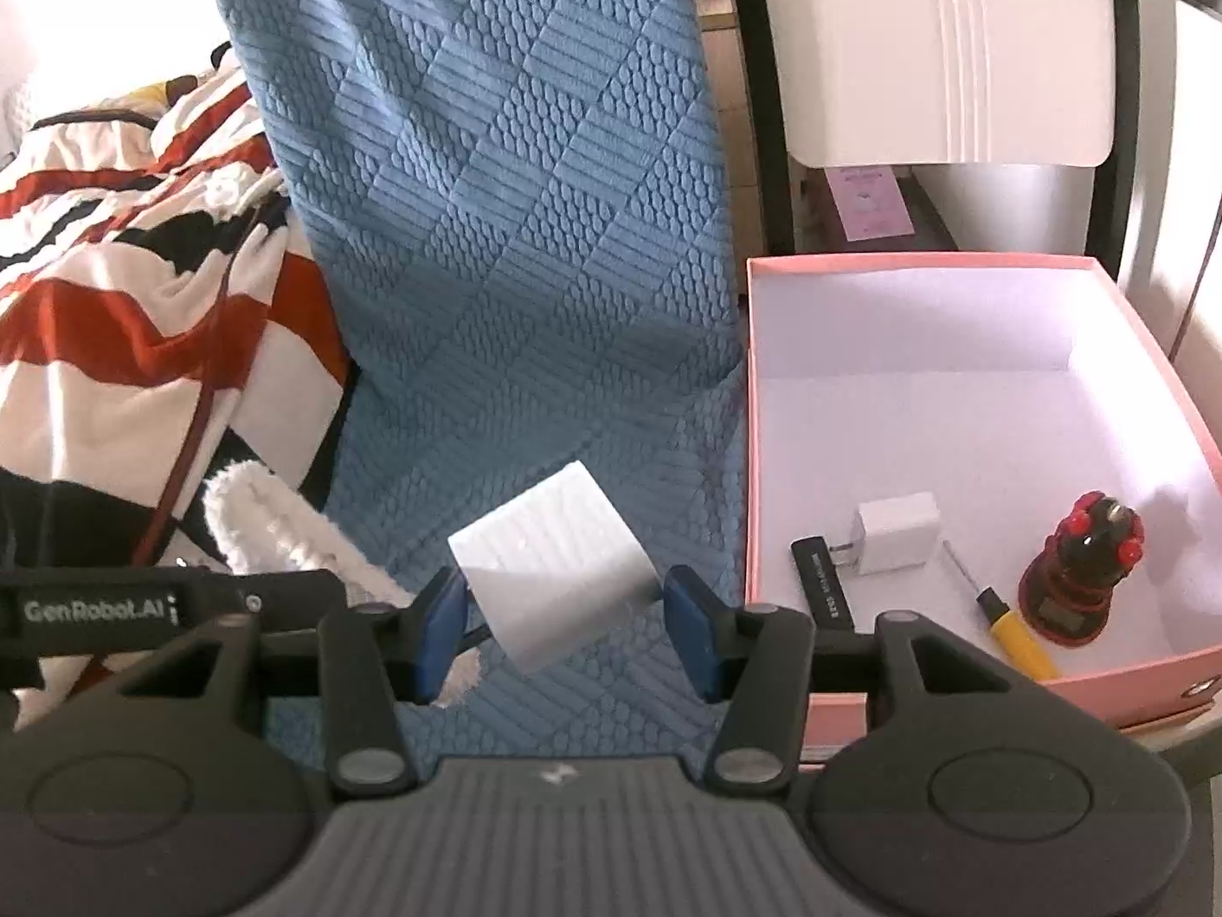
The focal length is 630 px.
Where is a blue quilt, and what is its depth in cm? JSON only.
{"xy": [517, 256], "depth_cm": 51.3}
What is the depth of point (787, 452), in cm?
46.4
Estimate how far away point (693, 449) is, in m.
0.489
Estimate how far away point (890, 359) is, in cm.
48.2
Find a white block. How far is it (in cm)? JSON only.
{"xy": [552, 564], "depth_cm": 13.2}
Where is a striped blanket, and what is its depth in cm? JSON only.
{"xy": [76, 360], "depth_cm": 43.1}
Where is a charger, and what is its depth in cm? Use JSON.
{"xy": [897, 538], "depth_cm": 34.5}
